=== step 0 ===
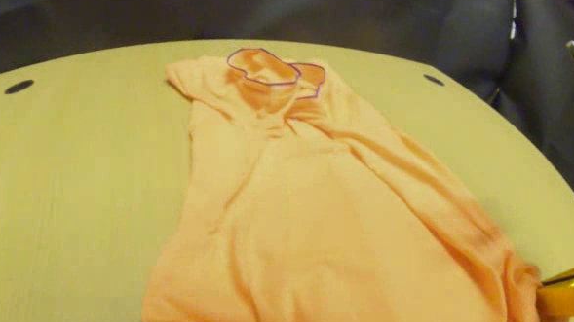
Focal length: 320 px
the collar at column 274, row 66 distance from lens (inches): 16.0
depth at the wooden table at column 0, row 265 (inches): 5.3
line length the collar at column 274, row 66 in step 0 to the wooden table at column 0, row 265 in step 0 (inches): 15.4
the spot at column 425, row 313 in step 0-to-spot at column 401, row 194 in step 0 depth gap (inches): 3.8
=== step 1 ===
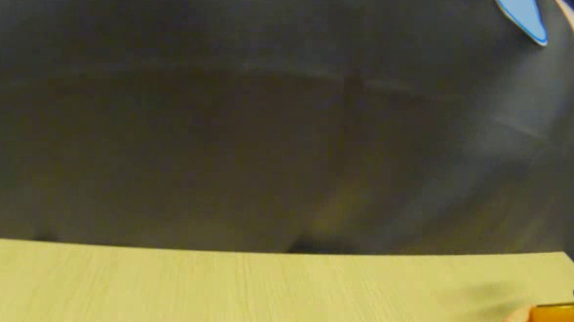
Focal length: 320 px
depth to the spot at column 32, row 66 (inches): 7.3
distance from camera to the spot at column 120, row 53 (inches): 8.2
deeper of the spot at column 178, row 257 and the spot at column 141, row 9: spot at column 178, row 257
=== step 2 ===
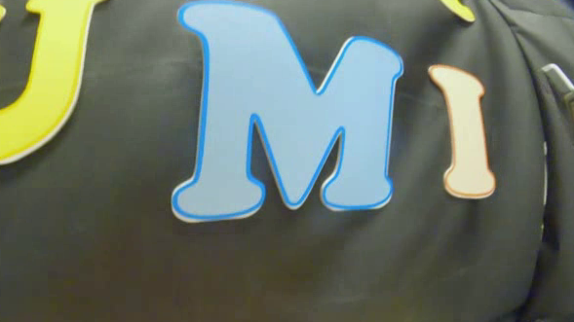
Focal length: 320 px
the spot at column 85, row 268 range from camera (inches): 12.7
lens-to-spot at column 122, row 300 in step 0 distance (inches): 5.6
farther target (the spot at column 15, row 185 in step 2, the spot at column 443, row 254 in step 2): spot at column 443, row 254 in step 2
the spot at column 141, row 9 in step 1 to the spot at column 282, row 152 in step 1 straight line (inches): 7.1
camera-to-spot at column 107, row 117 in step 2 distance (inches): 13.8
